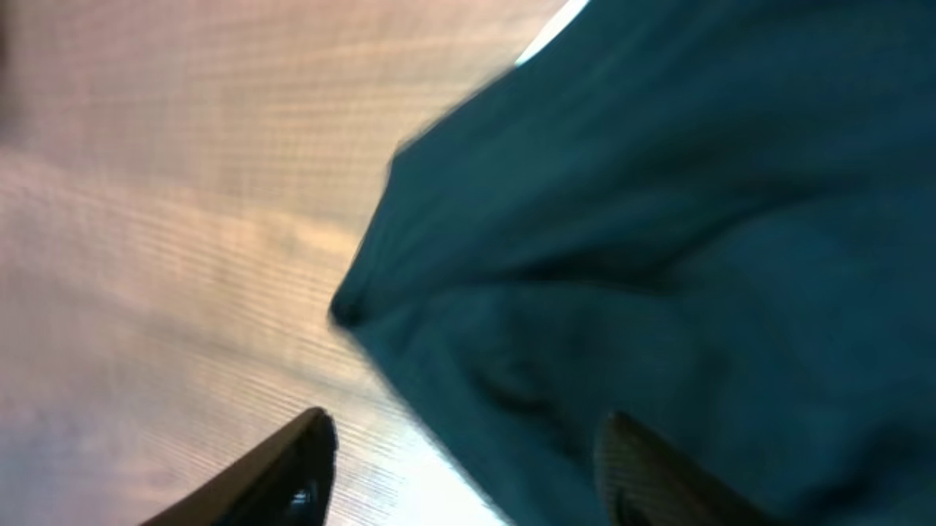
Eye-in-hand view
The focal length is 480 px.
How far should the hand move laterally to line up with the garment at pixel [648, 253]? Right: 2.9 inches
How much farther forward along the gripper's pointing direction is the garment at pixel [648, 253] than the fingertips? 4.0 inches
